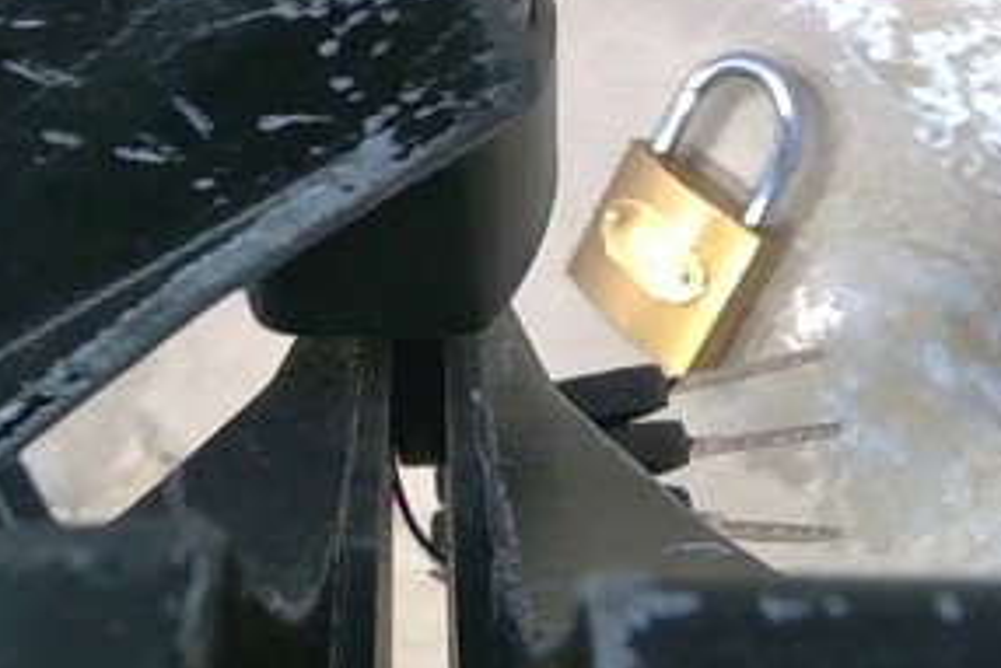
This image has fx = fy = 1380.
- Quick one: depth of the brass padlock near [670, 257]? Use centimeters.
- 25.4 centimeters, roughly.
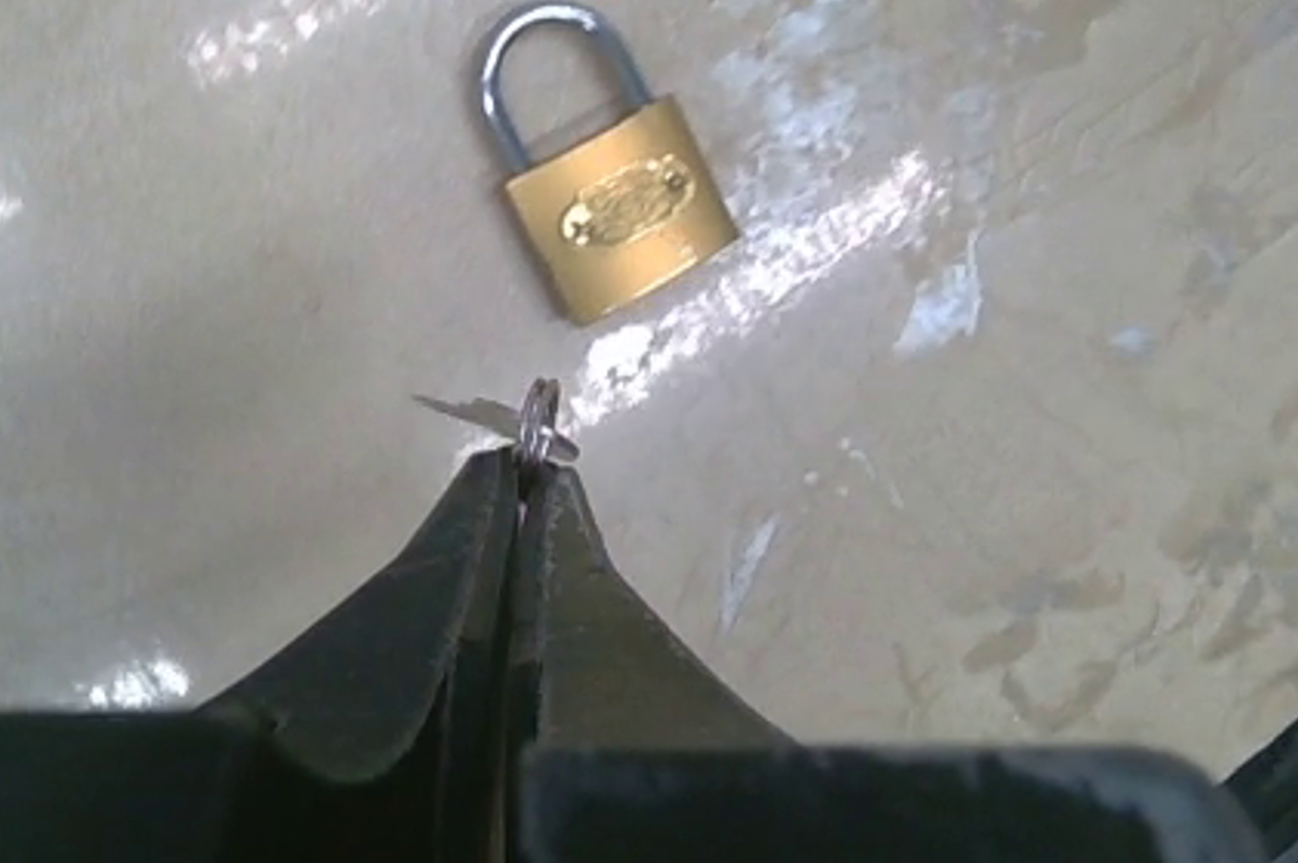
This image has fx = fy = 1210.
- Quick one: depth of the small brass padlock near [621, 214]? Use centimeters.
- 22.3 centimeters, roughly.
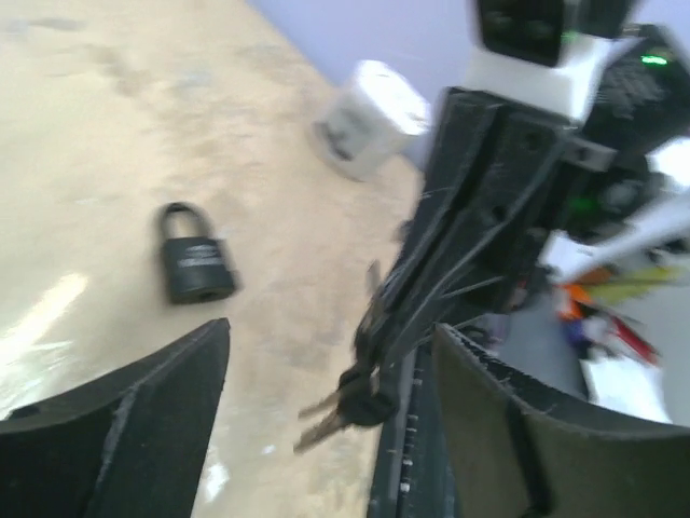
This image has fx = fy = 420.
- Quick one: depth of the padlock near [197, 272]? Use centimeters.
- 32.2 centimeters, roughly.
